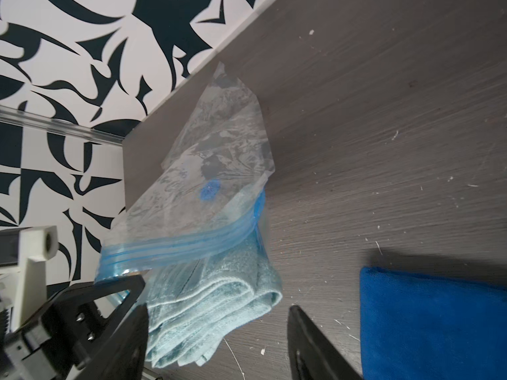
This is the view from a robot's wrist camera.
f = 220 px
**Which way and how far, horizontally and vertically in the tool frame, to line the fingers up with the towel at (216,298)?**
Move 0.9 cm left and 6.6 cm down.

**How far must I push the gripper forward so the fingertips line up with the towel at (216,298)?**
Still 6.1 cm.

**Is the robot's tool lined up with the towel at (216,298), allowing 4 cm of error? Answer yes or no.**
No

